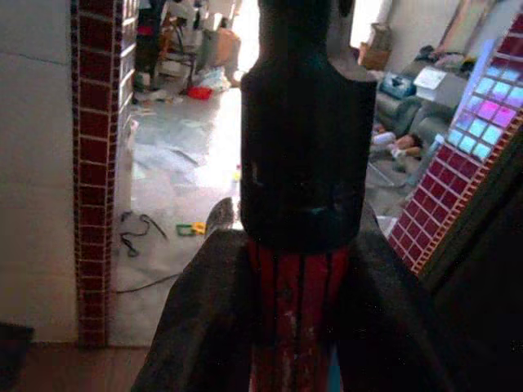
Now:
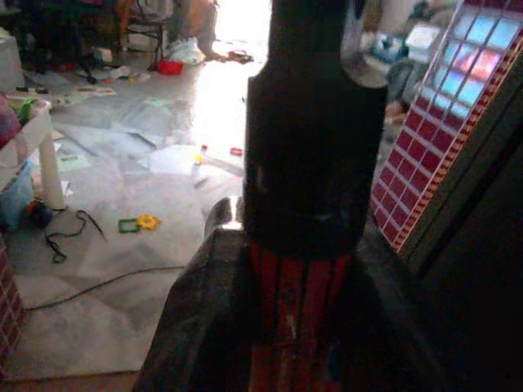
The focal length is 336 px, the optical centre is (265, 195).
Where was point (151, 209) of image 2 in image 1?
[201, 217]
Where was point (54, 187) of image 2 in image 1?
[126, 193]
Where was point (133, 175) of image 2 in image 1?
[182, 188]
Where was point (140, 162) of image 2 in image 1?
[185, 177]
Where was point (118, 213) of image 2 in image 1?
[175, 219]
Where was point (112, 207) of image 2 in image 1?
[169, 214]
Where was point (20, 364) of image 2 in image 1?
[117, 334]
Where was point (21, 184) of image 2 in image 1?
hidden
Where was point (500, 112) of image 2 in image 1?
[511, 151]
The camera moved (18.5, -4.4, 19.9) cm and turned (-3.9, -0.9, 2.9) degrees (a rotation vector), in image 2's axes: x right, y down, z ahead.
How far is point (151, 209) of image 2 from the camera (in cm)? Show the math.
Same point in image 1: (201, 217)
Lens distortion: small
With the camera's turn undone = (201, 217) rotated by (3.9, 0.9, -2.9) degrees = (207, 197)
Shift in x = 207 - 151 = 56 px
Pixels from centre = 207 - 265 = -58 px
Depth = (focal length * move right - pixels from centre * move ahead) / shift = (336 * 18.5 - (-58) * 19.9) / 56 = (6216 - (-1154.2)) / 56 = 7370.2 / 56 = 131.6 cm
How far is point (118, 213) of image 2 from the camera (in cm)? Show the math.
Same point in image 1: (175, 219)
Lens distortion: small
With the camera's turn undone = (175, 219) rotated by (3.9, 0.9, -2.9) degrees = (182, 200)
Shift in x = 182 - 118 = 64 px
Pixels from centre = 182 - 265 = -83 px
Depth = (focal length * move right - pixels from centre * move ahead) / shift = (336 * 18.5 - (-83) * 19.9) / 64 = (6216 - (-1651.7)) / 64 = 7867.7 / 64 = 122.9 cm
